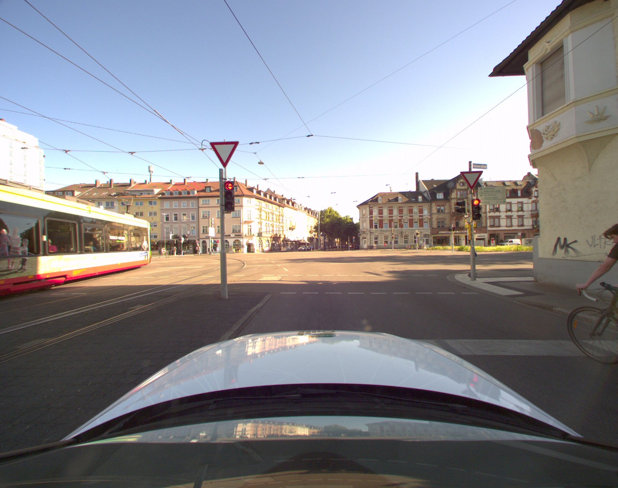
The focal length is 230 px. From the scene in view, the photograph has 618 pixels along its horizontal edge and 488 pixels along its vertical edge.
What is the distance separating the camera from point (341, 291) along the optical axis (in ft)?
23.7

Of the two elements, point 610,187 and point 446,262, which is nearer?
point 610,187

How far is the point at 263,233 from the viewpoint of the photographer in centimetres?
6368

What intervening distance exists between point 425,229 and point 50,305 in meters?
61.9

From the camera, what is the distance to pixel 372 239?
57421 mm

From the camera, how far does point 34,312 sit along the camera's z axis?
5.13 metres

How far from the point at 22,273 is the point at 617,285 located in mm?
12811

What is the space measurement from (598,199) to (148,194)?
73.2m

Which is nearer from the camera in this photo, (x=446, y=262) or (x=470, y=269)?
(x=470, y=269)

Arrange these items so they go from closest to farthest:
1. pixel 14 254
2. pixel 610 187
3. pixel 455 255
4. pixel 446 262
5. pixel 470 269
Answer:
pixel 610 187 < pixel 14 254 < pixel 470 269 < pixel 446 262 < pixel 455 255

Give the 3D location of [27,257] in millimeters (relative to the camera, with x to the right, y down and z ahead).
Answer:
(-8515, 449, 6881)

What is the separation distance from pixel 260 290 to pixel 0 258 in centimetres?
681

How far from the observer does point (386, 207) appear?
5746cm

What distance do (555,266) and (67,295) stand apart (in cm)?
1482

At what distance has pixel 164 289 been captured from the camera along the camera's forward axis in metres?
7.70

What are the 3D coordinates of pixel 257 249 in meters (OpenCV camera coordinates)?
(-14.60, 1.77, 60.55)

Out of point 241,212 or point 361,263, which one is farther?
point 241,212

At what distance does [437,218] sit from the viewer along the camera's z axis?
57.2 m

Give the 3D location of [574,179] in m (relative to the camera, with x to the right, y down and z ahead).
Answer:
(7.34, -1.75, 6.51)

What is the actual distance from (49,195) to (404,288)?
12479 millimetres

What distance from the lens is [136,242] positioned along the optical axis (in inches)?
598

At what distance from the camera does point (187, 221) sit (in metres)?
58.3

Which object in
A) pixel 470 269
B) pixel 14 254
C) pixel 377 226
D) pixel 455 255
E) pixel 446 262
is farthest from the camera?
pixel 377 226
